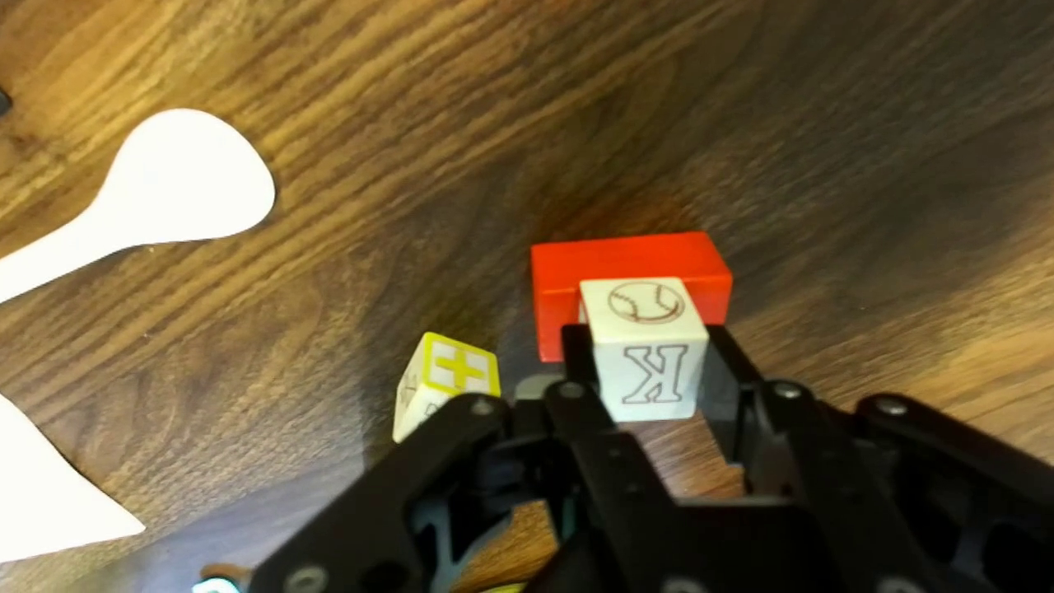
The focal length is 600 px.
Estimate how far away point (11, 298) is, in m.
0.201
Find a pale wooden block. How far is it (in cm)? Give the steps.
Position in the image: (652, 387)
Endpoints: (642, 277), (649, 420)
Size in pixels = sqrt((649 - 642)^2 + (420 - 277)^2) = 143 px
Physical size: about 4.0 cm
Distance from the camera = focal length * physical size / size in pixels = 600 * 4.0 / 143 = 16.8 cm
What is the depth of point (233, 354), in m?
0.223
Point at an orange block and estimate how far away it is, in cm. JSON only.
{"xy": [630, 257], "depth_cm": 19.0}
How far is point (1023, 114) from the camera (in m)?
0.189
